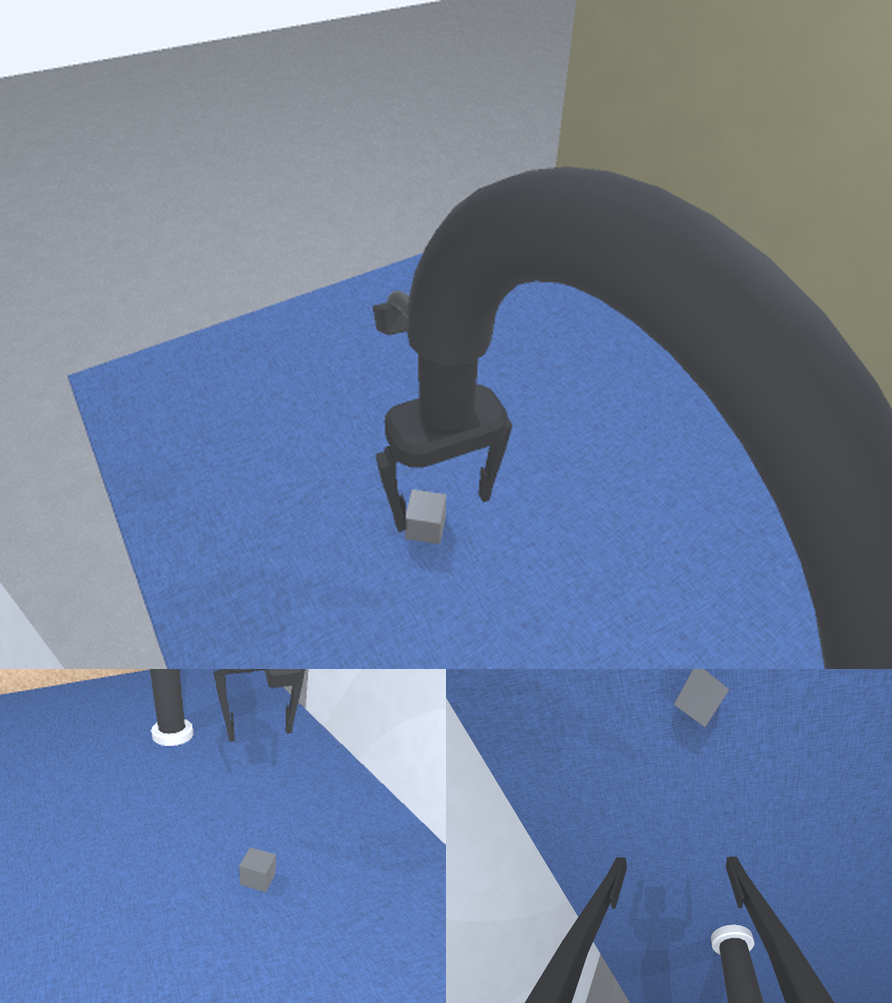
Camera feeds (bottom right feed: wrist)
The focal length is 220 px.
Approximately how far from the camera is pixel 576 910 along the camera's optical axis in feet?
1.510

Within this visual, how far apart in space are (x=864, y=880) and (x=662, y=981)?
1.736 feet

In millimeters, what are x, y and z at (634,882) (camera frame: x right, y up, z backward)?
(-64, -87, -411)

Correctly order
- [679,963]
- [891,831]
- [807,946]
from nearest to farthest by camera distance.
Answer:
[891,831] → [807,946] → [679,963]

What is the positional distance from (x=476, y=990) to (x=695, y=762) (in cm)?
62.0

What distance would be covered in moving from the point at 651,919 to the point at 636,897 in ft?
0.244

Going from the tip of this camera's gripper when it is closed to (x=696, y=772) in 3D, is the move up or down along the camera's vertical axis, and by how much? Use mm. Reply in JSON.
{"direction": "up", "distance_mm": 106}

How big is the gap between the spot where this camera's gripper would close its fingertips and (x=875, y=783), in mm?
321

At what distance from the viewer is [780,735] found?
0.891ft

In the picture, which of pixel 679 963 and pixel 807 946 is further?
pixel 679 963

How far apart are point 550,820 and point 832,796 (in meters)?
0.420

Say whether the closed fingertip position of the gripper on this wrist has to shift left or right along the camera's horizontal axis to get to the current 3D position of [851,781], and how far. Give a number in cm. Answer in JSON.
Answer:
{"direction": "right", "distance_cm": 24.3}

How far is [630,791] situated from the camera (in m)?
0.317

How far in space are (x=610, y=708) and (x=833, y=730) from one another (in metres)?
0.270

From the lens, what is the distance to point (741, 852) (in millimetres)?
367

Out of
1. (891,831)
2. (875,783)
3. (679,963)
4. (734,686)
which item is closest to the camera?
(734,686)

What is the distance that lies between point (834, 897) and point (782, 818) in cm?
21.6

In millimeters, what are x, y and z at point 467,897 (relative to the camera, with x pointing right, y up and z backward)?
(-420, -129, -461)

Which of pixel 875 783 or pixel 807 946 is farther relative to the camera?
pixel 807 946

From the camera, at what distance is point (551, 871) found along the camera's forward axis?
15.90 inches

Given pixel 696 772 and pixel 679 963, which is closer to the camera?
pixel 696 772

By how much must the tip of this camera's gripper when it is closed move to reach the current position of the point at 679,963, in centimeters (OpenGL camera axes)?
(2.0, -30.3, -39.4)

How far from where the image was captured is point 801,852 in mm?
363

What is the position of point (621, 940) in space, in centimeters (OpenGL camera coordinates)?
(-10.9, -24.3, -51.1)

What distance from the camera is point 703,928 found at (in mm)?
476

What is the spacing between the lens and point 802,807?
320mm

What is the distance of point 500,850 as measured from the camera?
0.552 meters
